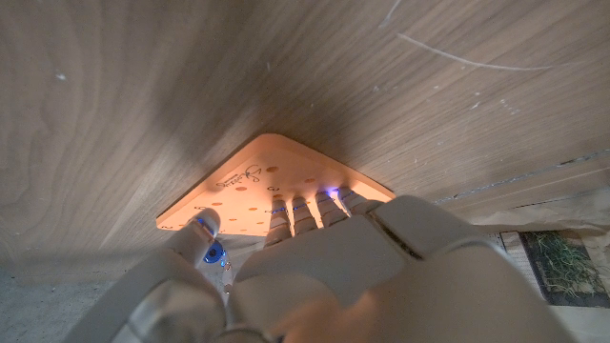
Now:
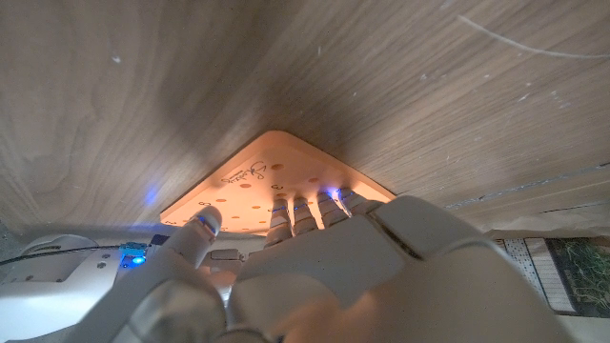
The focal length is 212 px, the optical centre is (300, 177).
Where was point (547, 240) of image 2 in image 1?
[521, 234]
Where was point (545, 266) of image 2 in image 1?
[519, 258]
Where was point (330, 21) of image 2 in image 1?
[274, 39]
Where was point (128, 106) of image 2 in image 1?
[82, 120]
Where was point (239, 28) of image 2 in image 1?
[184, 46]
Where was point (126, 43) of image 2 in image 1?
[68, 61]
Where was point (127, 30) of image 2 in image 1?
[67, 48]
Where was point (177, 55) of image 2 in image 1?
[125, 72]
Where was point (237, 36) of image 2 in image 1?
[183, 54]
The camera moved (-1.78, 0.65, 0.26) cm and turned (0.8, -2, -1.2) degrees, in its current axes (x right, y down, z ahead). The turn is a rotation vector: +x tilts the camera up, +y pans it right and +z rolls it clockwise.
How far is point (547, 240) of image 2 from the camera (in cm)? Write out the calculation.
Match in image 1: (521, 234)
Lens distortion: small
With the camera's turn undone = (521, 234) rotated by (-0.8, 2, 1.2) degrees = (537, 244)
Disparity in x = 537 - 547 = -10 px
Pixels from centre = 537 - 300 = 237 px
Depth = (focal length · move right - pixels from centre · move ahead) / disparity = (212 · (-1.78) - 237 · 0.26) / (-10) = (-377.36 - 61.62) / (-10) = -438.98 / (-10) = 43.9 cm
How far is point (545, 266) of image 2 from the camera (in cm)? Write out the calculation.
Match in image 1: (519, 258)
Lens distortion: small, but non-square pixels can throw off triangulation
Depth by eye ≈ 44.0 cm
